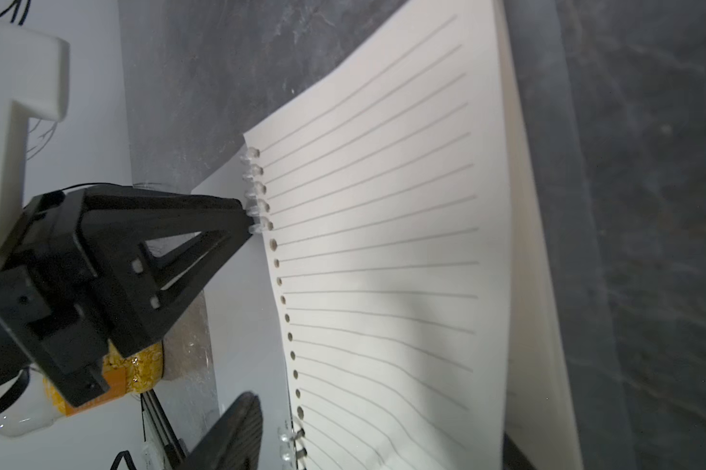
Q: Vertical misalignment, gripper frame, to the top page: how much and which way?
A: up 2.6 centimetres
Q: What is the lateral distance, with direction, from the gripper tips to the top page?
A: right 0.9 centimetres
